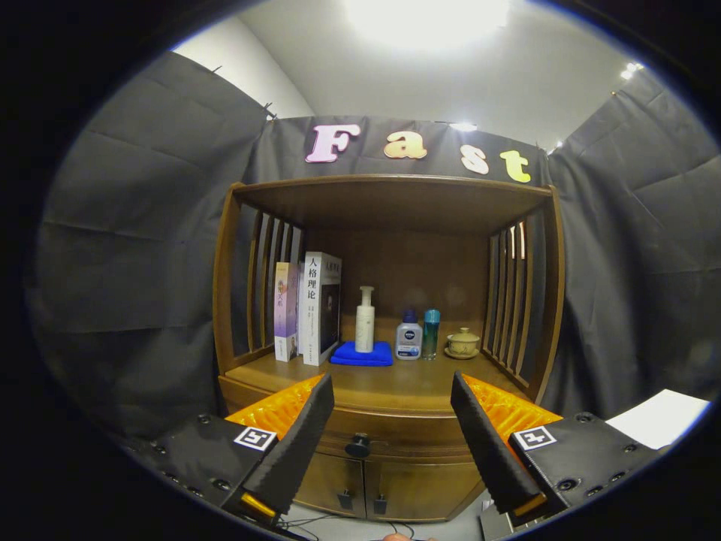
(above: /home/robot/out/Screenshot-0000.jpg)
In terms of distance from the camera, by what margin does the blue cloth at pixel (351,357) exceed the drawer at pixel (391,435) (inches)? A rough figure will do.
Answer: 9
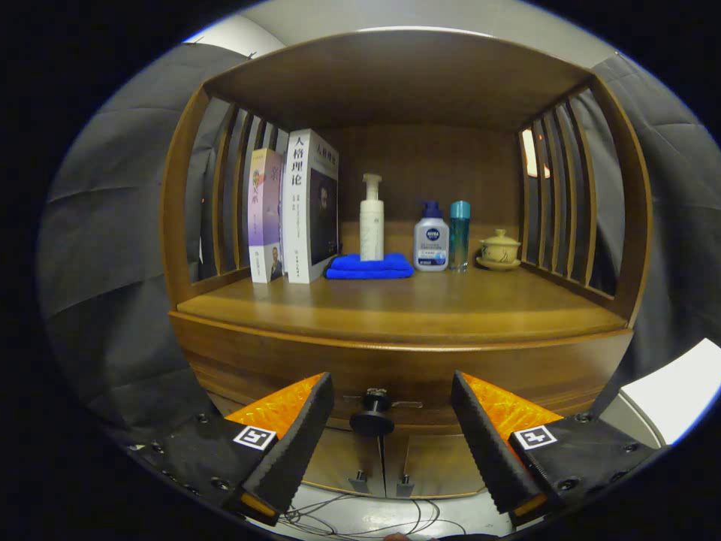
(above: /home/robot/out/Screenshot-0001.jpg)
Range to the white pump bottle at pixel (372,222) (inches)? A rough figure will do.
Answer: 17
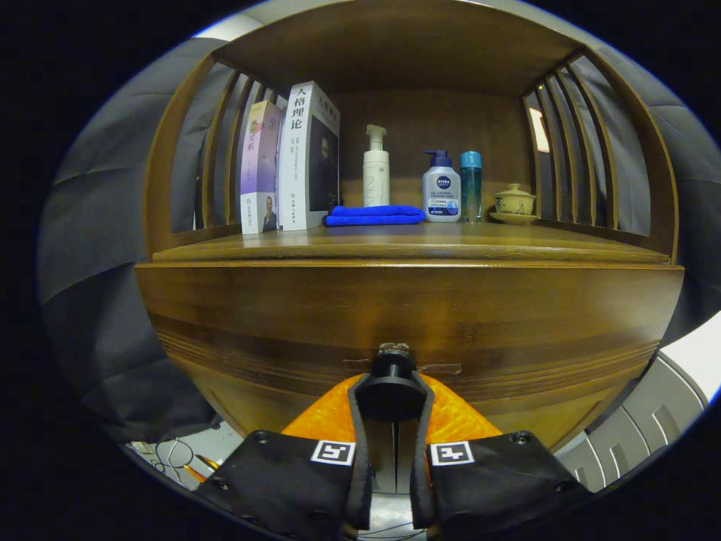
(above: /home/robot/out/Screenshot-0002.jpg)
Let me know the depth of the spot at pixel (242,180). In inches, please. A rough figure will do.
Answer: 12
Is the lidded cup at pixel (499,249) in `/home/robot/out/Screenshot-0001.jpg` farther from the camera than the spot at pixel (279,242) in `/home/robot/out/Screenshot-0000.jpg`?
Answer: no
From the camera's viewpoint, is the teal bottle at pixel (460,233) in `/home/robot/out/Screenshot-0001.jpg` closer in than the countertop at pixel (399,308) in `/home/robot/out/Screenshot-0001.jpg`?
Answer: no
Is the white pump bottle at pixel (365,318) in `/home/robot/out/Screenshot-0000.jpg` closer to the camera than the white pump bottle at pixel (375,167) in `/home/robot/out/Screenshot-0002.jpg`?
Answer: no
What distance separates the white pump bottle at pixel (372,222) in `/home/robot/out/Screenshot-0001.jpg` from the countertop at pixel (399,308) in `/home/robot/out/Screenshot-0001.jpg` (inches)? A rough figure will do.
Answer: 9
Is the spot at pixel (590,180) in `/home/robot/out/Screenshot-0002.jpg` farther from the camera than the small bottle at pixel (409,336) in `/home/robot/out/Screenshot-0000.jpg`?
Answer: no
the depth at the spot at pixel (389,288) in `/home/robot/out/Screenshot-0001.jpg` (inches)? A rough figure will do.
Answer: 13
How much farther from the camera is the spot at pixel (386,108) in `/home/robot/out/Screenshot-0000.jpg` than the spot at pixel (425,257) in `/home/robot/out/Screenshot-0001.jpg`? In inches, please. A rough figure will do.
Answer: 65
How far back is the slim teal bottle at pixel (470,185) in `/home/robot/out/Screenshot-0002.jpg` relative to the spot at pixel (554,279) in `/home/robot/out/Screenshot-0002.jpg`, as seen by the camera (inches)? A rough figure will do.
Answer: 9
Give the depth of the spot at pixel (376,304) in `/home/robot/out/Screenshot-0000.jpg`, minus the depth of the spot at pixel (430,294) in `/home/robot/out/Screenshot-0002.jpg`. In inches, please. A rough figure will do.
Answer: 21
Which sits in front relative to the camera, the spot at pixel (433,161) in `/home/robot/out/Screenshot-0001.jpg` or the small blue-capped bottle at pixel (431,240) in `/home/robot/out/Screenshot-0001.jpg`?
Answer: small blue-capped bottle at pixel (431,240) in `/home/robot/out/Screenshot-0001.jpg`
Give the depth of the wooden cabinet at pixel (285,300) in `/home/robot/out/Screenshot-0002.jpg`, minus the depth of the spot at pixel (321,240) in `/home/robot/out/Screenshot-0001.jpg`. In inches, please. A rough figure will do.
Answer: -10
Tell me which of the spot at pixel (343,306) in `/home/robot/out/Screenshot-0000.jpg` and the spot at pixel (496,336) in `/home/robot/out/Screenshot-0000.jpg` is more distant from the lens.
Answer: spot at pixel (343,306) in `/home/robot/out/Screenshot-0000.jpg`
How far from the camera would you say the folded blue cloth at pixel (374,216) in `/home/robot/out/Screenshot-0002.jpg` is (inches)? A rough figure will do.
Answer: 13
